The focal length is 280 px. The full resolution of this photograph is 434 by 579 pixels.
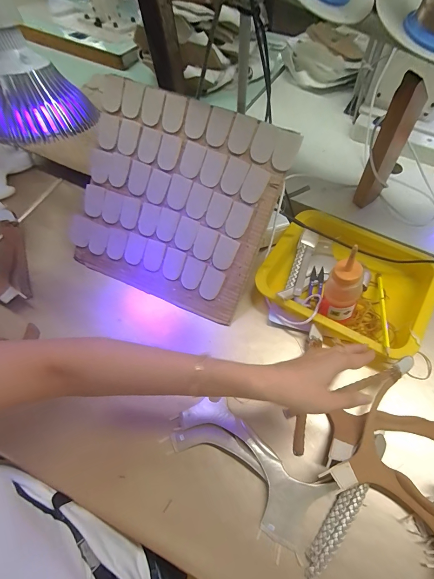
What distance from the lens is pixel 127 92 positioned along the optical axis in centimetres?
50.1

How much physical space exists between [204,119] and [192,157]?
1.97 inches

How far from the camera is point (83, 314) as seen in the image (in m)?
0.497

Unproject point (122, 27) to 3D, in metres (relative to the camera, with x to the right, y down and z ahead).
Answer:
(-0.213, -0.605, 0.851)

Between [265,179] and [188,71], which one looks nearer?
[265,179]

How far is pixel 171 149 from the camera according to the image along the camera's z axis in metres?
0.482

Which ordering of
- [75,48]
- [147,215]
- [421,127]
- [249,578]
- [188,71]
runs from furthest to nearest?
[75,48]
[188,71]
[421,127]
[147,215]
[249,578]

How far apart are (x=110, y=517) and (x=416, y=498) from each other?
37.3 centimetres

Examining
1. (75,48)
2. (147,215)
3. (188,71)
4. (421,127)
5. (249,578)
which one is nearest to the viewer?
(249,578)

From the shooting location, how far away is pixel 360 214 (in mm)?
512

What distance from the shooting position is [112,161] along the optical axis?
0.519 meters

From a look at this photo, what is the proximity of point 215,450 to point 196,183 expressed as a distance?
38.6 cm

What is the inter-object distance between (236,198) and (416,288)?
0.312 metres

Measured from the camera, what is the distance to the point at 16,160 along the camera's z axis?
66.8 cm

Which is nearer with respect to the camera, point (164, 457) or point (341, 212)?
point (164, 457)

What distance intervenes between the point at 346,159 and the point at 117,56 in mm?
583

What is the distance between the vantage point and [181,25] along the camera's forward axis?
0.634 m

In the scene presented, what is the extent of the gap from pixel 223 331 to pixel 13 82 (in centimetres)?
32.6

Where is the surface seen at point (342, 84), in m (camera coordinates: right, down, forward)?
(0.281, -0.429, 0.679)

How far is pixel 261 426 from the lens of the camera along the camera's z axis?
1.169 feet

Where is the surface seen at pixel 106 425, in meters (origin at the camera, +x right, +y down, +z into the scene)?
(-0.149, 0.193, 0.381)

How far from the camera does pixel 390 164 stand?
0.450m

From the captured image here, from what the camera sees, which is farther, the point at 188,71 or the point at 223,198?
the point at 188,71
